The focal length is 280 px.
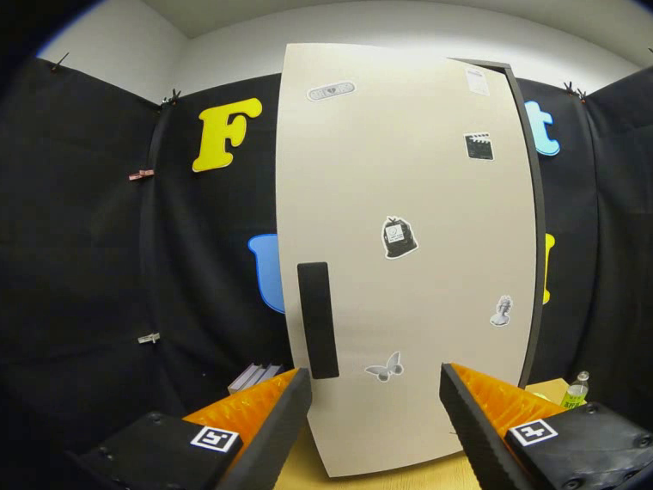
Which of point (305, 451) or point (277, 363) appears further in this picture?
point (277, 363)

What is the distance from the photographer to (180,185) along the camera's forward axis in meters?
0.92

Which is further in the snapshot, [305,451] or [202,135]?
[202,135]

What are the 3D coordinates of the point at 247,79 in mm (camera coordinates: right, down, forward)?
(-340, -727, 883)

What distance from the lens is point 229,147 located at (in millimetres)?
883

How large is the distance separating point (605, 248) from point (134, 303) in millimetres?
1811

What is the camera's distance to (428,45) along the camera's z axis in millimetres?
866

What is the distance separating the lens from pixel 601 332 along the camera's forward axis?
663 millimetres

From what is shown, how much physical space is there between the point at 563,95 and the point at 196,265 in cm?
167.0

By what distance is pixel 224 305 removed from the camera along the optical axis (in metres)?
0.86

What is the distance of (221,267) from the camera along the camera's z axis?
87.9 centimetres

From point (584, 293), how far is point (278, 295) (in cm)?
114.1

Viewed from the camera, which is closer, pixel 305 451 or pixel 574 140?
pixel 305 451

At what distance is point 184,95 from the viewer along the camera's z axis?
0.96 metres

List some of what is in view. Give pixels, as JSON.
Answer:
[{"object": "tall beige sticker-dotted cabinet door", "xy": [408, 275]}]

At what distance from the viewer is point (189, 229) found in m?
0.89

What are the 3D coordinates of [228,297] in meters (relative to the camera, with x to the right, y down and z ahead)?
(-0.323, 0.191, 0.861)

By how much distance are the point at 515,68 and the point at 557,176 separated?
0.62m
